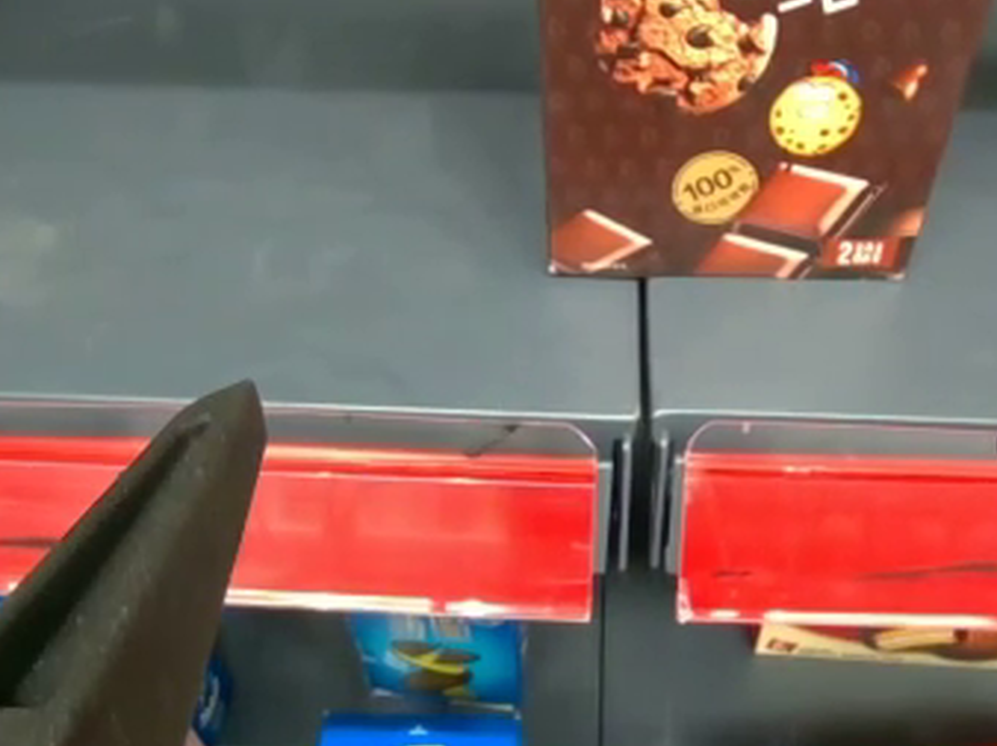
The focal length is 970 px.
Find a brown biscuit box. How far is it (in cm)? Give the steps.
Pixel: (768, 92)
Edge pixels: (544, 98), (960, 98)
Size in the image = 960 - 544 = 416 px
Actual size: about 9.3 cm
Distance = focal length * actual size / size in the image = 970 * 9.3 / 416 = 21.7 cm
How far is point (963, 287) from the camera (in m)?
0.249
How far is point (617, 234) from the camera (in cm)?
24.3
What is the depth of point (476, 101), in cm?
30.4
